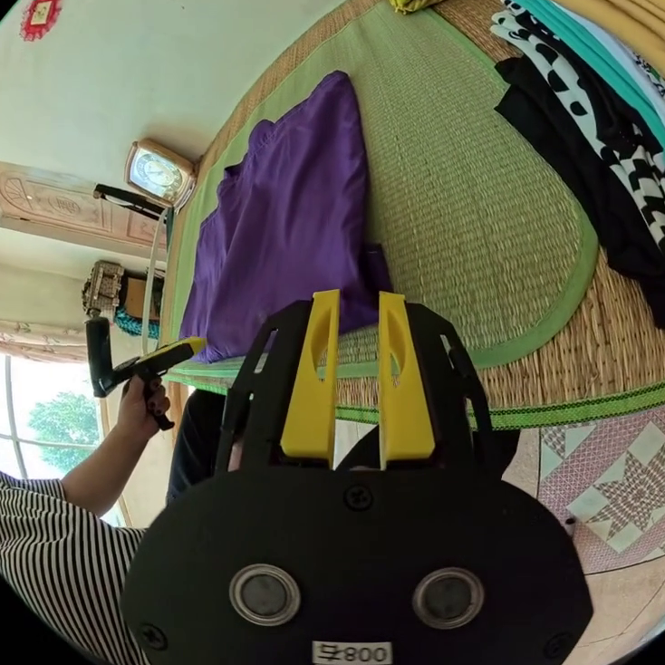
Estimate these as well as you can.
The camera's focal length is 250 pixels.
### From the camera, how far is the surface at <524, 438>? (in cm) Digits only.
59.2

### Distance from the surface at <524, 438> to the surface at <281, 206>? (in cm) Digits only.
86.1

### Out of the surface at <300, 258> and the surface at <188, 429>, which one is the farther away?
surface at <188, 429>

